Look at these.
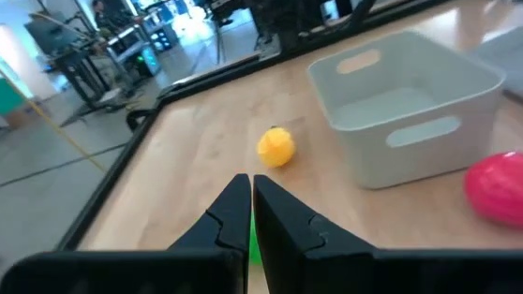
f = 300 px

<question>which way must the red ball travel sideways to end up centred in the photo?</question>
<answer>Left</answer>
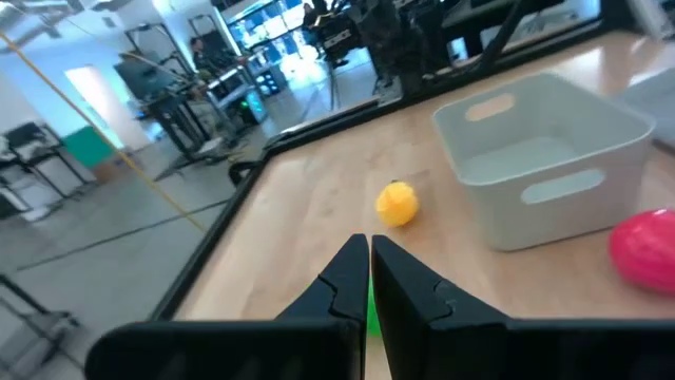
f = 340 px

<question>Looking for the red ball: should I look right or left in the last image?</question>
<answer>Right</answer>
